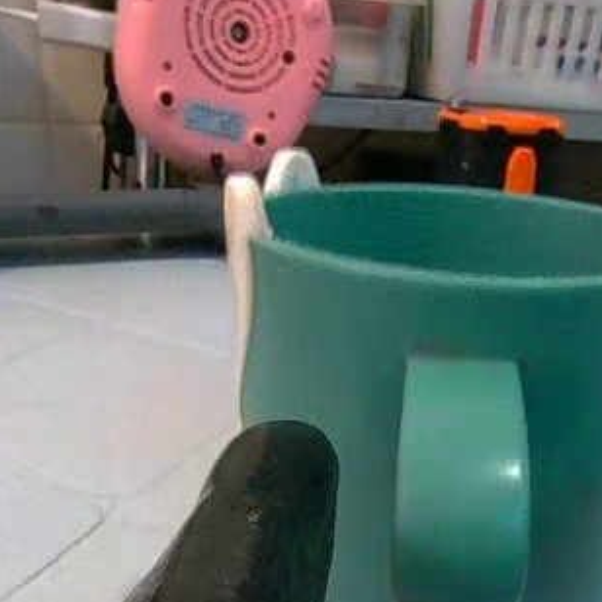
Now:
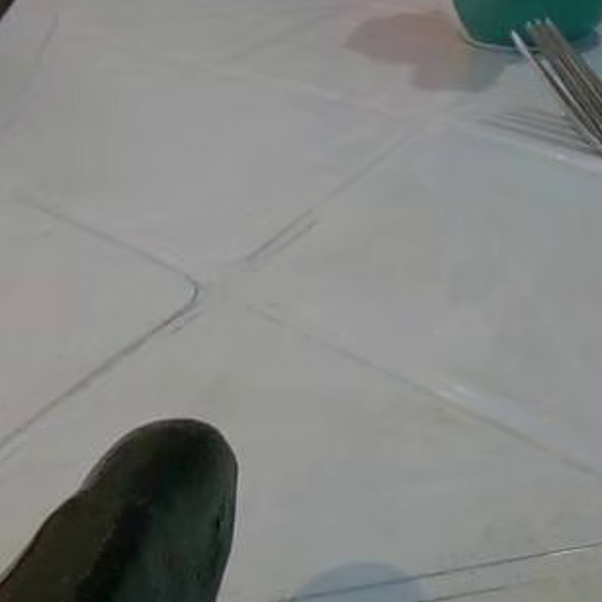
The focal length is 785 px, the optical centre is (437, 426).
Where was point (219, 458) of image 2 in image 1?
on the gripper
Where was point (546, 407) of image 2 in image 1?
out of view
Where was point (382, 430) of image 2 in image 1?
out of view
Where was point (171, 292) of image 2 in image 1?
out of view
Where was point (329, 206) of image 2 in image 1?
out of view
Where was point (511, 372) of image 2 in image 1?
out of view
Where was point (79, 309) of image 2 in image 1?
out of view
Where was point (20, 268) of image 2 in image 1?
out of view
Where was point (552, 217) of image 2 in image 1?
out of view
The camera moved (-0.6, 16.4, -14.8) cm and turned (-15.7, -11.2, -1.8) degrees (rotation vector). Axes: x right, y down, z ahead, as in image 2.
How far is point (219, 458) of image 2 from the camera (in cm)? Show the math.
Match in image 1: it moves with the camera, so can't triangulate
Depth ≈ 9.7 cm
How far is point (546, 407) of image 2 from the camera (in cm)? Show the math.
Match in image 1: out of view, so can't triangulate
Depth ≈ 15.9 cm
